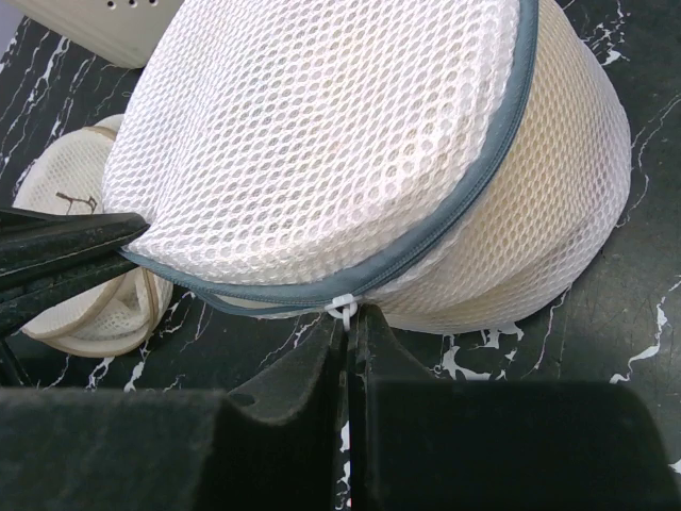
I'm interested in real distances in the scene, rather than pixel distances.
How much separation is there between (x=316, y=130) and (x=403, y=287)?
49mm

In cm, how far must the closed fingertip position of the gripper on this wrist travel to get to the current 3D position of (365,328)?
3.3

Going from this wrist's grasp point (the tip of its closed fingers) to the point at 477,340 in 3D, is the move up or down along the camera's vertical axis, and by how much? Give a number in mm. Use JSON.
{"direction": "down", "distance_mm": 24}

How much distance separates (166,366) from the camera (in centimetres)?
33.0

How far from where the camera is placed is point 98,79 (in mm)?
430

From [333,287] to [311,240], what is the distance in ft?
0.052

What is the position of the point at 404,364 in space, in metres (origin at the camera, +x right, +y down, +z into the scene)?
(0.013, 0.022, 0.092)

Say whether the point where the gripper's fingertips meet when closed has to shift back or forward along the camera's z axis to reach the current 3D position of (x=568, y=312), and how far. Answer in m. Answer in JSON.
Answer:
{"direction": "forward", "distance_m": 0.062}

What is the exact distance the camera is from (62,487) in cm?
3.0

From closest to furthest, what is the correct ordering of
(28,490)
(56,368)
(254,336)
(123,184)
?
(28,490) < (123,184) < (254,336) < (56,368)

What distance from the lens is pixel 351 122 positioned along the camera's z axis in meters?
0.121

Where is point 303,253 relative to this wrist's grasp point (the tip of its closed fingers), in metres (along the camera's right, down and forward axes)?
(-0.012, -0.019, -0.033)

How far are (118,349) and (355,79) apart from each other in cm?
28.6

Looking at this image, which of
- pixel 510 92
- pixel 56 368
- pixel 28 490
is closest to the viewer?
pixel 28 490

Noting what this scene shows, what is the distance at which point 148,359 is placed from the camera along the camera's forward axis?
34.0 centimetres

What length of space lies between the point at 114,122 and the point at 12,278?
305mm

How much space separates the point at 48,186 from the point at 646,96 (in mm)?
400

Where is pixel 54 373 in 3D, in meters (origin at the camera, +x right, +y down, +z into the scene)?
(-0.230, 0.095, 0.388)

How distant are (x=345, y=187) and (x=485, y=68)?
1.71 inches

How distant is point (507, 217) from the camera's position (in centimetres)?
12.8

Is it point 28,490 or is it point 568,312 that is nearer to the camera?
point 28,490

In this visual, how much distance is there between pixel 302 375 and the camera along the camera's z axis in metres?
0.086

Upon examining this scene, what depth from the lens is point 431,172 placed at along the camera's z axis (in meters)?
0.107

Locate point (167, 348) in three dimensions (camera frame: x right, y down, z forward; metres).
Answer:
(-0.120, 0.065, 0.333)

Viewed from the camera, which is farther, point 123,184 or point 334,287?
point 123,184

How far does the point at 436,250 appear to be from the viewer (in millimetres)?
120

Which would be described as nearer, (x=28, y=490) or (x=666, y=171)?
(x=28, y=490)
